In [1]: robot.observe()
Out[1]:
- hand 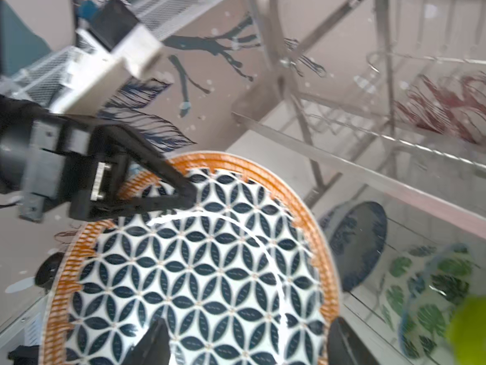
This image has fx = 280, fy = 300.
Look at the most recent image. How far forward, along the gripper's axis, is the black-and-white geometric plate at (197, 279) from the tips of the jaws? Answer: 9.1 cm
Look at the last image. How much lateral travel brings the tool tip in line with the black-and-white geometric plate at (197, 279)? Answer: 3.7 cm left
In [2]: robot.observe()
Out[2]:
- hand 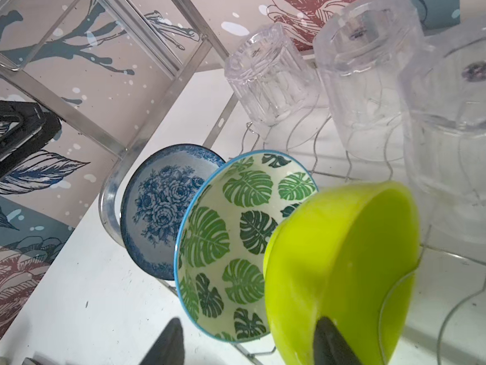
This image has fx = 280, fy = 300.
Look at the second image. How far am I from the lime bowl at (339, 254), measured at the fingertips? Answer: 4.7 cm
